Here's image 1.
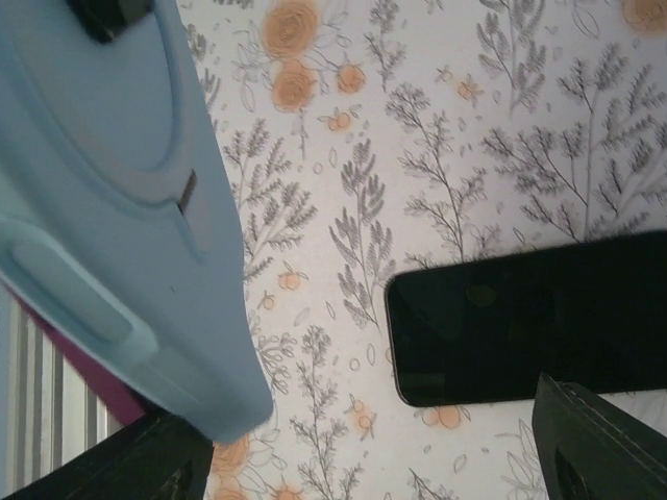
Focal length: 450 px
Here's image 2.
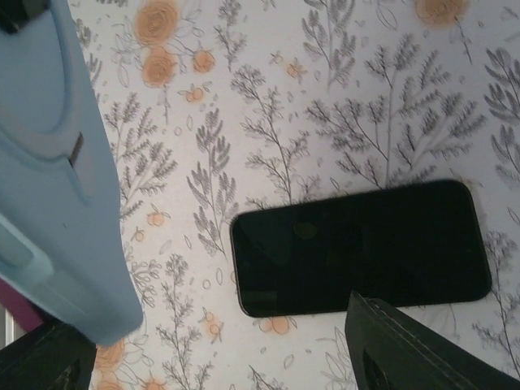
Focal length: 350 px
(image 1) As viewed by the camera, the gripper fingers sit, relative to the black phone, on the left.
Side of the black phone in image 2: right.
